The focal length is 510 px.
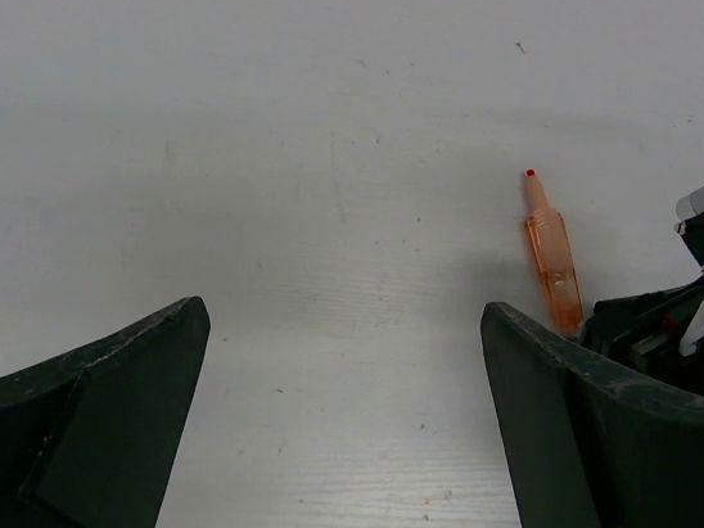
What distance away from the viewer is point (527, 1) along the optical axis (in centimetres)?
39.2

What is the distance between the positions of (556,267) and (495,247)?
0.044 meters

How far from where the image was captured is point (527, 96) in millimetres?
377

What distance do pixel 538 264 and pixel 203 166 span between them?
9.39 inches

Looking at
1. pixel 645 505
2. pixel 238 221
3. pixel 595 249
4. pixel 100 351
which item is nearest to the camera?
pixel 645 505

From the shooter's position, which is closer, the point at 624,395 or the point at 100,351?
the point at 624,395

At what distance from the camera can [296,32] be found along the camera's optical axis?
0.360 meters

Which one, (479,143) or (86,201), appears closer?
(86,201)

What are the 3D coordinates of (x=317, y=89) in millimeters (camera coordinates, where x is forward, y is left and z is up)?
(355, 24, 124)

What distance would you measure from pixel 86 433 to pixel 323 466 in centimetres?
24.8

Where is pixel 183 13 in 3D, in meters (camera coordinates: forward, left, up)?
(0.350, 0.119, 0.176)

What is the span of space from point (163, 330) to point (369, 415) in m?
0.225

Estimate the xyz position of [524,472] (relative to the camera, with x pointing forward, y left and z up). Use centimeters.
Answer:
(11.1, -3.8, -4.6)

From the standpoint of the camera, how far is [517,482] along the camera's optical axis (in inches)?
4.65

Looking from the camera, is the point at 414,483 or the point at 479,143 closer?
the point at 414,483

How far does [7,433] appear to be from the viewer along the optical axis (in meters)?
0.069

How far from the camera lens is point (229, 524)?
30.3 cm

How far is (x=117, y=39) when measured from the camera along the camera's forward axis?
341mm

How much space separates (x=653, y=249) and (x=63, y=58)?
439 mm

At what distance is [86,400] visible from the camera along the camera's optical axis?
0.290 ft

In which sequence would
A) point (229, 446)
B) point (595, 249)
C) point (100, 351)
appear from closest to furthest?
point (100, 351) → point (229, 446) → point (595, 249)

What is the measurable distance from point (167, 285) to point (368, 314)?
5.09 inches

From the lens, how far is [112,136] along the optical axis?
330 mm
